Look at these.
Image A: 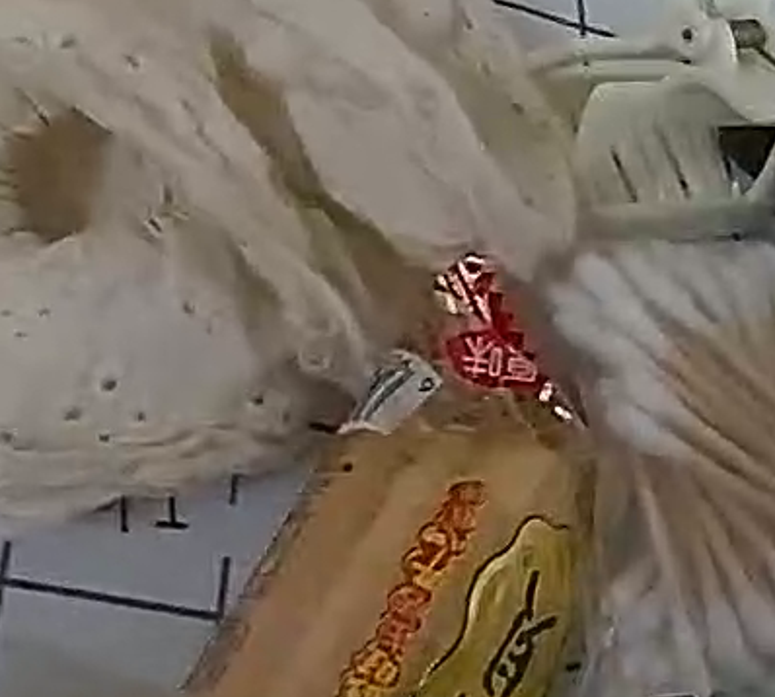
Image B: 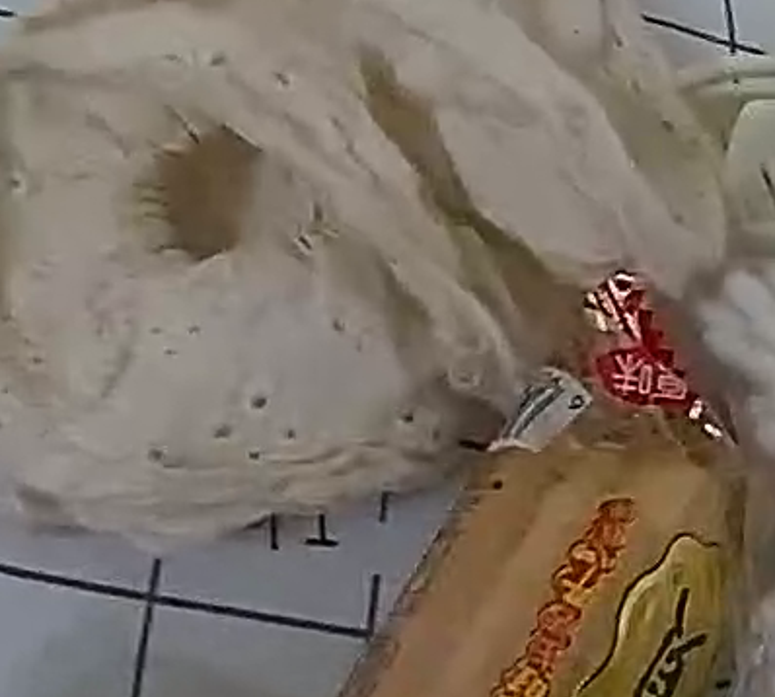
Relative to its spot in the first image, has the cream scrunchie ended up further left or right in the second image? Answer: right
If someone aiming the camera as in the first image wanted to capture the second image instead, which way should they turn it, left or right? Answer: left
